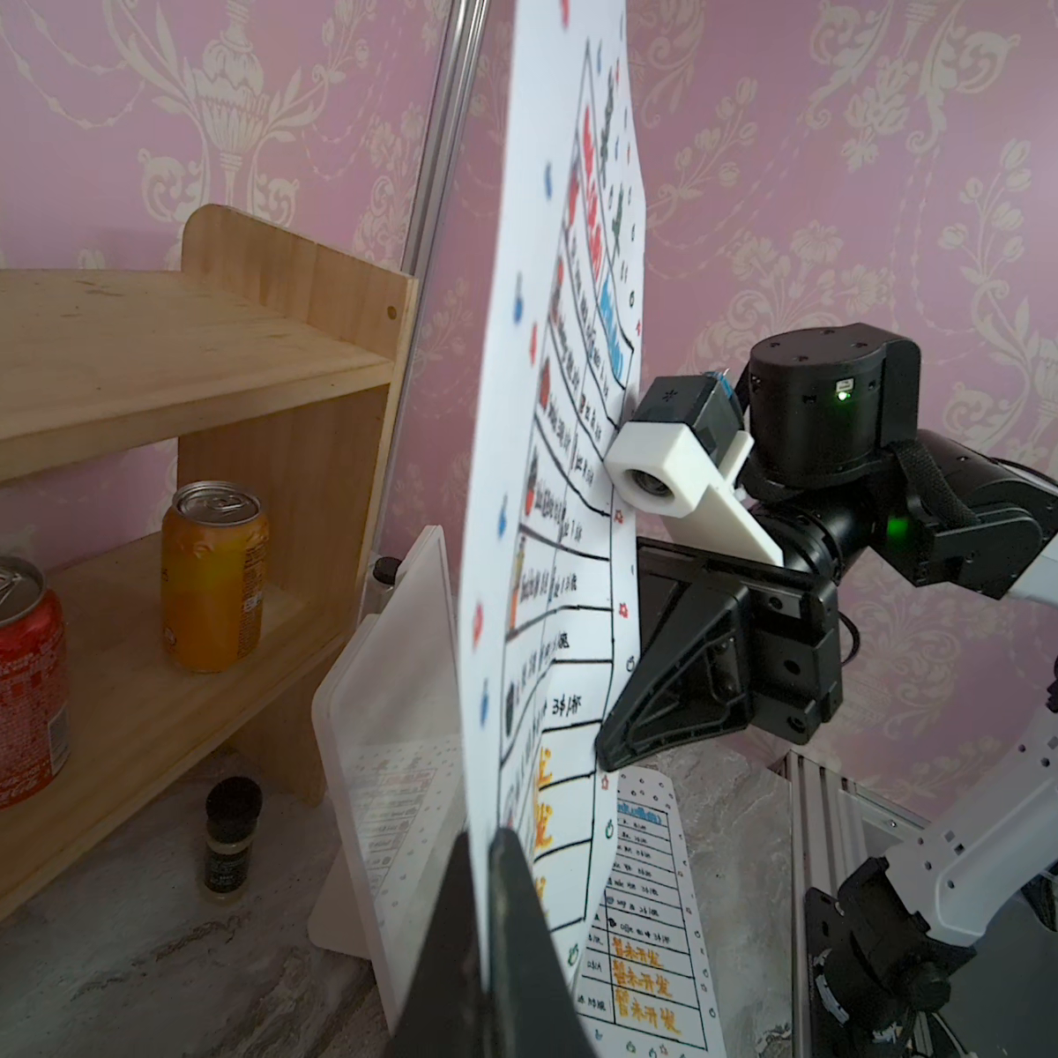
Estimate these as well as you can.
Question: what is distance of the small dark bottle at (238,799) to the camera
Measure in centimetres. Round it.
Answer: 47 cm

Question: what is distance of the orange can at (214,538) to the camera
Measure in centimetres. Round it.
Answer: 37 cm

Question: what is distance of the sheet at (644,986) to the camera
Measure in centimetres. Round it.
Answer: 53 cm

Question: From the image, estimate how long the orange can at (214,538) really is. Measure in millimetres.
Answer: 122 mm

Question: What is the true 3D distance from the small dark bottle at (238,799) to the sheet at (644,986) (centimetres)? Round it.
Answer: 39 cm

